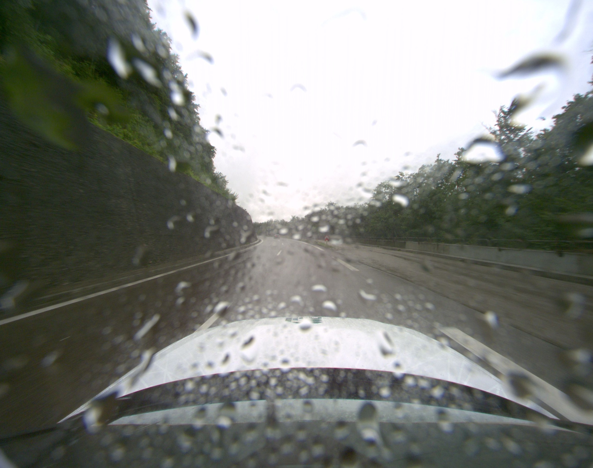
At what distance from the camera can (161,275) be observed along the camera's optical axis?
8914 millimetres

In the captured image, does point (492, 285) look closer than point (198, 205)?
Yes

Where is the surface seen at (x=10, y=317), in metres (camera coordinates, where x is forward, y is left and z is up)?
(4.35, 5.69, -1.64)

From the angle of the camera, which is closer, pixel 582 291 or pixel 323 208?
pixel 582 291

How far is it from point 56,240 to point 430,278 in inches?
461

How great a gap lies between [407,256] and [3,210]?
58.8ft

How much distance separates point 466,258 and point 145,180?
59.6ft

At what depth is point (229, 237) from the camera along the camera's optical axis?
24157 millimetres

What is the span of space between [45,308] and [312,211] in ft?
77.0

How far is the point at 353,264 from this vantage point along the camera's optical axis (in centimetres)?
1098

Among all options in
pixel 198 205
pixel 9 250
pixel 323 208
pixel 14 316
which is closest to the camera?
pixel 14 316

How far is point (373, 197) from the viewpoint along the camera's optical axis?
62.0 meters

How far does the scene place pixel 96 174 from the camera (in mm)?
8823

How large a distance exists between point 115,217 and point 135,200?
5.67 feet

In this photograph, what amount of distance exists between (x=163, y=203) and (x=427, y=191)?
1172 inches

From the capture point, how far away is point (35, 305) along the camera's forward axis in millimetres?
5204

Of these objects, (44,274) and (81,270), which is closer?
(44,274)

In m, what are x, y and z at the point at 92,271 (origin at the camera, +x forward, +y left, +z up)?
(7.57, 7.09, -1.30)

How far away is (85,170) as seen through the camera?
8.36 m

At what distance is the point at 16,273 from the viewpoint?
5617 mm

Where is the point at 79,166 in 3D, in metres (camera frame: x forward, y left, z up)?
(8.22, 8.21, 2.40)

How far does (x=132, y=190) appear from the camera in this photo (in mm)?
10567

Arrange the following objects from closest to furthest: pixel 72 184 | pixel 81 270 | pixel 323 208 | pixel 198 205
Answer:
pixel 81 270 < pixel 72 184 < pixel 198 205 < pixel 323 208
